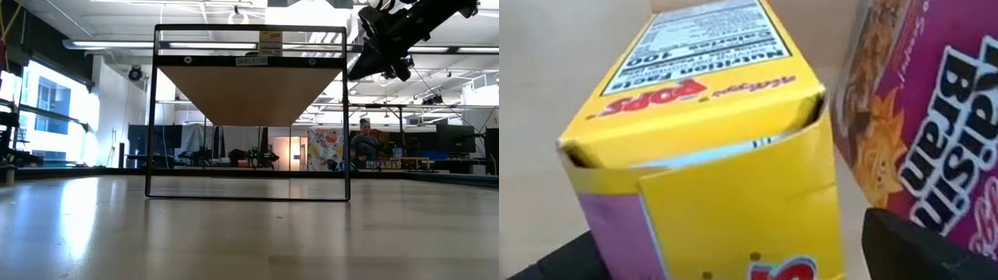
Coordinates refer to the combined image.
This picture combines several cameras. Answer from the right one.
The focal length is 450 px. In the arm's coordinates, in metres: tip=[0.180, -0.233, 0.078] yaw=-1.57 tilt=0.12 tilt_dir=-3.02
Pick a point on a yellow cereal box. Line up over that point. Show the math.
Yellow cereal box: at (717, 189)
Going straight down, the gripper lands at: (761, 230)
Offset right in the picture ~ -0.011 m
Offset up in the picture ~ 0.031 m
Picture right, in the arm's axes = (cos(yaw), sin(yaw)) = (cos(-1.57), sin(-1.57)) = (0.001, -1.000)
Picture up, in the arm's axes = (-sin(yaw), cos(yaw)) = (1.000, 0.001)
Move = offset right * picture right + offset up * picture up = -0.011 * (0.001, -1.000) + 0.031 * (1.000, 0.001) = (0.031, 0.011) m
Target = tip + move = (0.180, -0.233) + (0.031, 0.011) = (0.211, -0.222) m
Length of the move = sqrt(0.031**2 + 0.011**2) = 0.033 m
Lined up before the move (within 0.02 m)? 0.033 >= 0.02, so no
